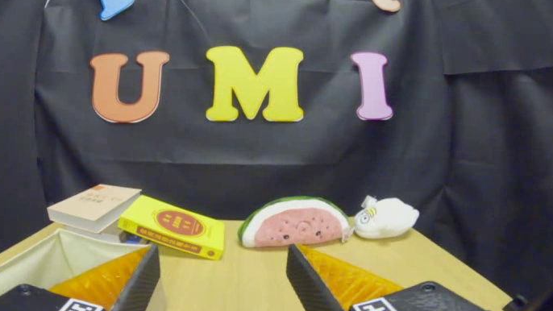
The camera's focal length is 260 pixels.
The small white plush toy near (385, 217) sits 68.2 cm from the camera.
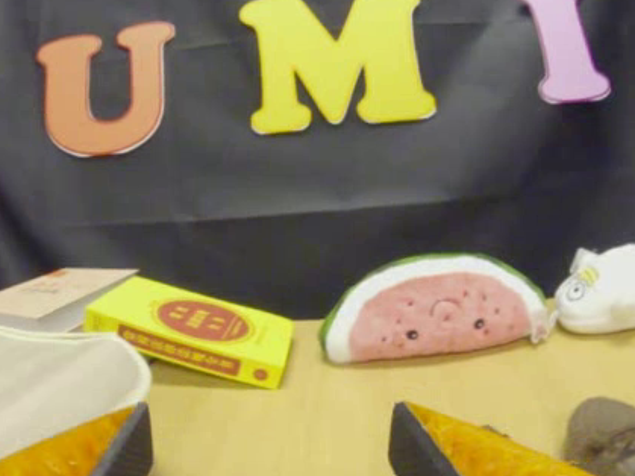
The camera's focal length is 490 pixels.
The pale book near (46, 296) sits 61.8 cm from the camera.
